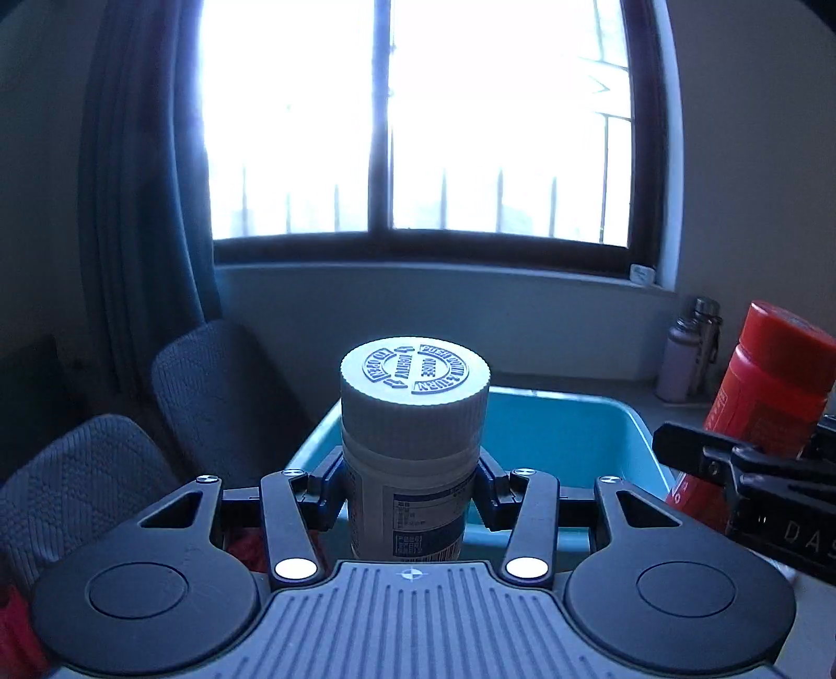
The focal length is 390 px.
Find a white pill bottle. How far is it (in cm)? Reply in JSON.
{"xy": [413, 444], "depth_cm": 9.2}
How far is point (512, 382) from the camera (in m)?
0.87
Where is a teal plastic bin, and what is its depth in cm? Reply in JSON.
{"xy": [565, 434], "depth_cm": 43.0}
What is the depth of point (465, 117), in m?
0.88
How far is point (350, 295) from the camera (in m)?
0.91
